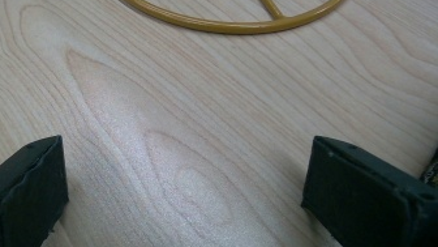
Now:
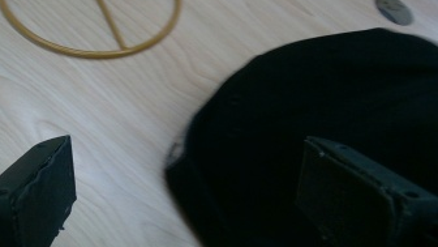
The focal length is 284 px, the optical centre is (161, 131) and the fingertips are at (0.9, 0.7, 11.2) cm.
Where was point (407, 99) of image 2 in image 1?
out of view
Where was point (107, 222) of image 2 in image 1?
out of view
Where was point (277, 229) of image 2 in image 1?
out of view
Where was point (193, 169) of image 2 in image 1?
out of view
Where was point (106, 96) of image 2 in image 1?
[259, 92]
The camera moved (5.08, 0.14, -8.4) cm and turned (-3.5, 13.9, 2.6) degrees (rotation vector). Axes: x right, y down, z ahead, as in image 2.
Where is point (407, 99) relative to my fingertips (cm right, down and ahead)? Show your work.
In image 1: out of view, so can't triangulate
Depth by eye ~ 16.2 cm
Right of the camera ~ 14.2 cm
Down from the camera ~ -1.9 cm
Offset = (right, down, depth) - fingertips = (14.2, -1.9, 16.2) - (0.9, 0.7, 11.2) = (13.3, -2.6, 5.0) cm
Between the fingers? no
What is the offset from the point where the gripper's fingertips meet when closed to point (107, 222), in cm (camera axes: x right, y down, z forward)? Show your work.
In image 1: out of view, so can't triangulate
Depth by eye ~ 17.0 cm
Right of the camera = (x - centre x) * depth / focal length = (107 - 161) * 17.0 / 284 = -3.2 cm
Down from the camera = (y - centre y) * depth / focal length = (222 - 131) * 17.0 / 284 = 5.4 cm
Offset = (right, down, depth) - fingertips = (-3.2, 5.4, 17.0) - (0.9, 0.7, 11.2) = (-4.1, 4.7, 5.8) cm
Between the fingers? no
